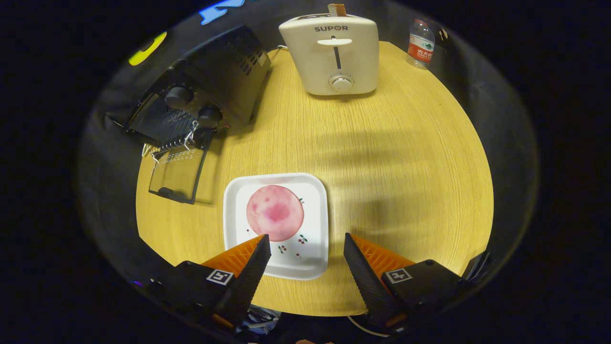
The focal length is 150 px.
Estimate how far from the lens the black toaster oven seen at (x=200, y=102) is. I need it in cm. 16.0 cm
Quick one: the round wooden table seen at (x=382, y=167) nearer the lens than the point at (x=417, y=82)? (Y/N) Y
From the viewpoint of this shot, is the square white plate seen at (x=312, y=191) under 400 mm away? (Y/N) Y
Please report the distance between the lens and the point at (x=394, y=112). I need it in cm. 20.0 cm
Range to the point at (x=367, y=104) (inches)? 8.5 in
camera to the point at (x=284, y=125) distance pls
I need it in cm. 23.0 cm
